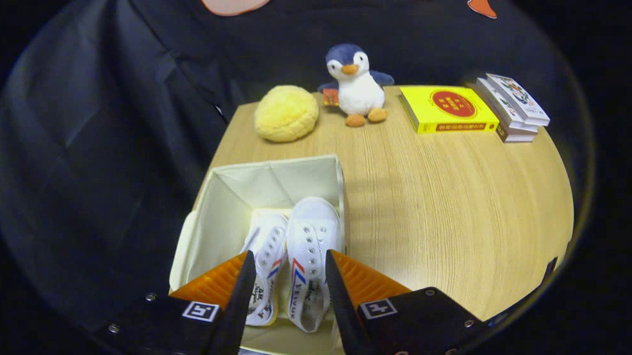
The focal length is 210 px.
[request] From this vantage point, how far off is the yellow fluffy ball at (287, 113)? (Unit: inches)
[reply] 17.7 in
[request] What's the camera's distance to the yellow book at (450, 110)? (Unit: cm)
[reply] 44.3 cm
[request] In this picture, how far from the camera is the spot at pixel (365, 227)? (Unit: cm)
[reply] 36.1 cm
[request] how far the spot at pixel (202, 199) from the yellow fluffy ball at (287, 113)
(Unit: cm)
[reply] 29.3 cm
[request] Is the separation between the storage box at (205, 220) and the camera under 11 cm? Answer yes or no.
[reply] no
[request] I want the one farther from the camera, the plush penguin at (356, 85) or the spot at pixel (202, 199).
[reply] the plush penguin at (356, 85)
